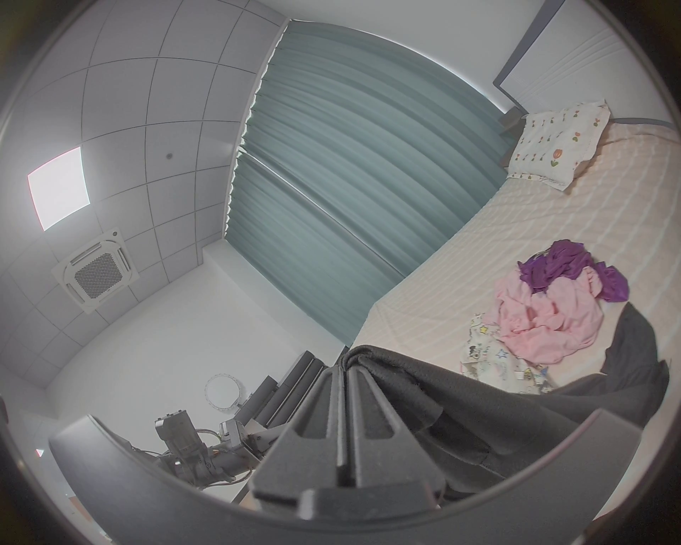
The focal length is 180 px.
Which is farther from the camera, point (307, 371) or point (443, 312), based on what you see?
point (307, 371)

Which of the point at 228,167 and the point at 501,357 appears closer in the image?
the point at 501,357

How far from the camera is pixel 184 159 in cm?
140.6

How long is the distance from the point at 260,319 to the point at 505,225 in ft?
10.07

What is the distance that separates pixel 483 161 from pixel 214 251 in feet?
12.10

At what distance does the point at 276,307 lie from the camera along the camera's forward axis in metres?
2.74

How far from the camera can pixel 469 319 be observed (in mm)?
531

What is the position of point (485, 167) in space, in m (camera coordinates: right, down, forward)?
(1.142, -0.825, 1.079)

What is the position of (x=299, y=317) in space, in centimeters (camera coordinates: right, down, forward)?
(-63.3, 69.8, 283.6)

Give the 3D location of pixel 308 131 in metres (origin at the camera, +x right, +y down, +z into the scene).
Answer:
(-0.311, -1.382, 1.511)

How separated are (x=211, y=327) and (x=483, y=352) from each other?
310.8cm

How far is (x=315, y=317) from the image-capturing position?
9.596 ft

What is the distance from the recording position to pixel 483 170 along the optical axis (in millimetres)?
1096

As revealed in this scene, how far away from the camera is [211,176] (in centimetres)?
190.6

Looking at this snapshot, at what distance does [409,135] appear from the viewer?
1.21 meters

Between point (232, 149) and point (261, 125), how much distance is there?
53.9cm

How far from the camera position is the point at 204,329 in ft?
7.51

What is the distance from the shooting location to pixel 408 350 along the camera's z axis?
72.4 cm

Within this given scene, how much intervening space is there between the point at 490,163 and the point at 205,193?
3127 millimetres

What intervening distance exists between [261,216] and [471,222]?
2.37 m

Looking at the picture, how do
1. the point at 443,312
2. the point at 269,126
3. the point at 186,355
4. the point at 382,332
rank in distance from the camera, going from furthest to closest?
the point at 186,355
the point at 269,126
the point at 382,332
the point at 443,312

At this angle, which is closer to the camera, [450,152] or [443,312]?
[443,312]

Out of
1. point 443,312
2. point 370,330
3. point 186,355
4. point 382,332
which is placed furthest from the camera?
point 186,355
